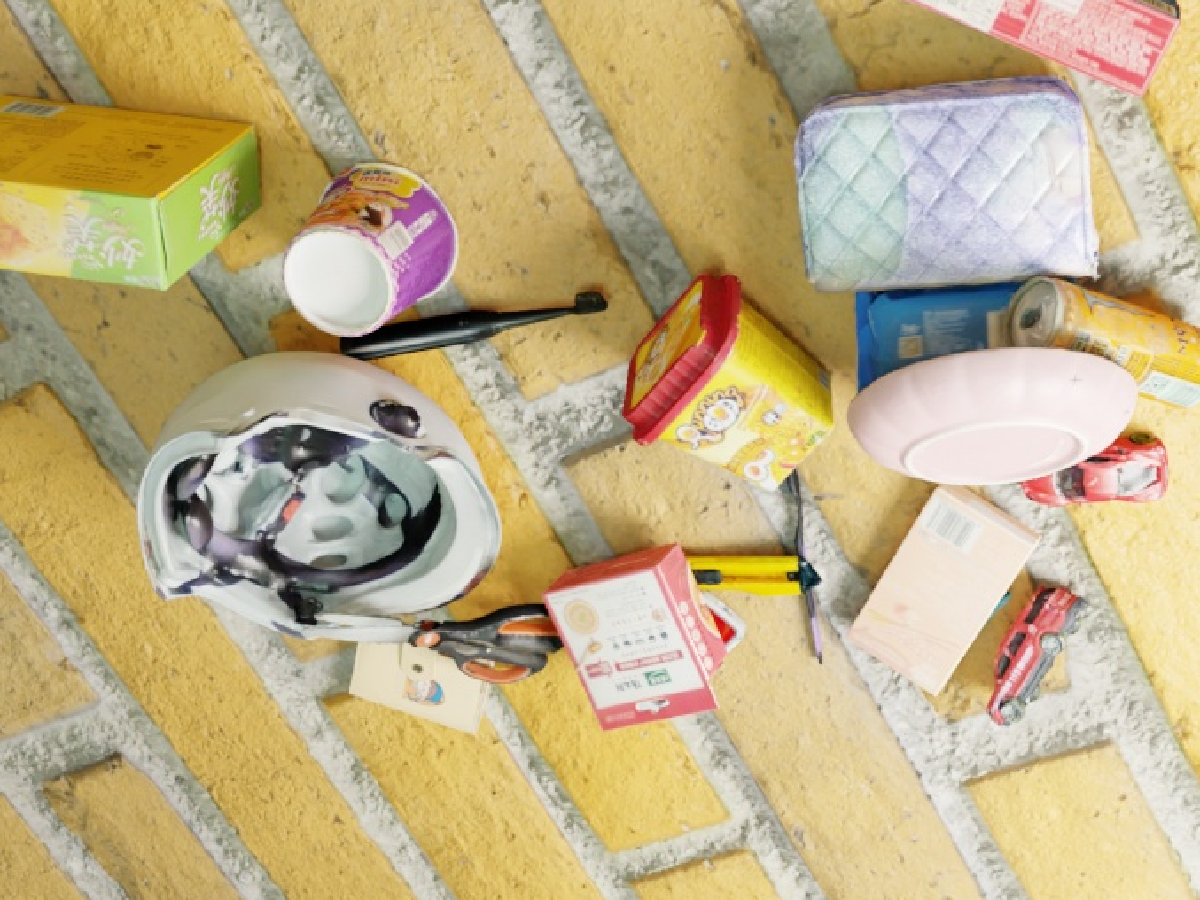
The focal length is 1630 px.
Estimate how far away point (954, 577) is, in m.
1.22
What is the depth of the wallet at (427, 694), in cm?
137.5
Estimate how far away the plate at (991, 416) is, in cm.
108.0
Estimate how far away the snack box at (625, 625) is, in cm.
127.9
